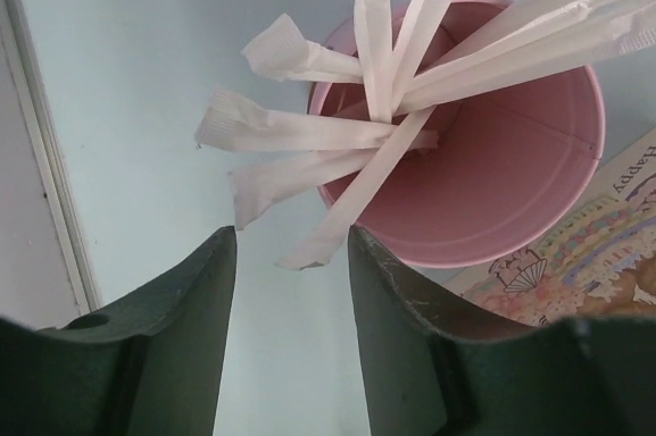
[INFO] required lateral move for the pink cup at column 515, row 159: right
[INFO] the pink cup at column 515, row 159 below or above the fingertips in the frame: above
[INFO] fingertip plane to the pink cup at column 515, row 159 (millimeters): 59
